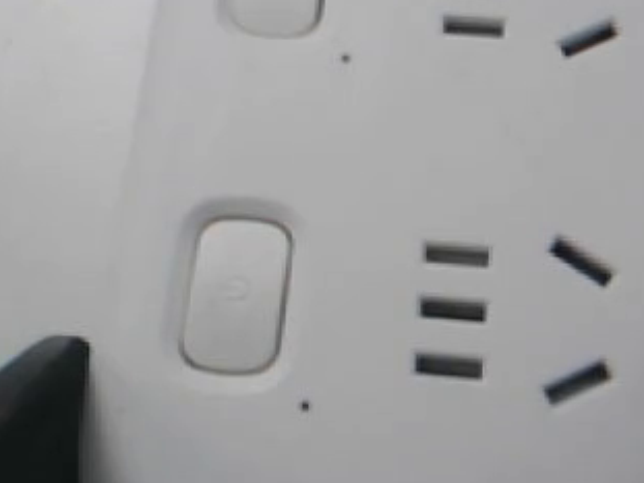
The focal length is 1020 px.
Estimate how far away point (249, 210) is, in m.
0.111
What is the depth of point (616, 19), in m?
0.116
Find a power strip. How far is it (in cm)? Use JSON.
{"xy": [415, 139], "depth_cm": 11.1}
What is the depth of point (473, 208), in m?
0.109
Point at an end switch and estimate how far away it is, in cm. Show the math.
Location: (239, 291)
Opposite edges: (225, 371), (247, 220)
Size in the image = sqrt((247 - 225)^2 + (371 - 220)^2) = 153 px
True size: about 1.6 cm
Depth = focal length * true size / size in the image = 1020 * 1.6 / 153 = 10.7 cm
